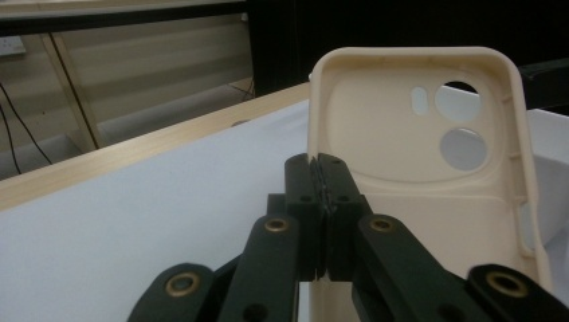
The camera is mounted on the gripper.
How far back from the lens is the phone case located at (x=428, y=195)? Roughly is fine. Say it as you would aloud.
Eleven centimetres
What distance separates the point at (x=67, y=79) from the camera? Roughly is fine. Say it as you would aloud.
One hundred fifteen centimetres
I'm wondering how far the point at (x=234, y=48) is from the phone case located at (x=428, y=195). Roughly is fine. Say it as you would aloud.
One hundred seventy-one centimetres
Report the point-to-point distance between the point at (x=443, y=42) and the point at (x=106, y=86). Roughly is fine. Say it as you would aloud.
One hundred thirty-three centimetres
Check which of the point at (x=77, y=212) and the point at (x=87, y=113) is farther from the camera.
The point at (x=87, y=113)
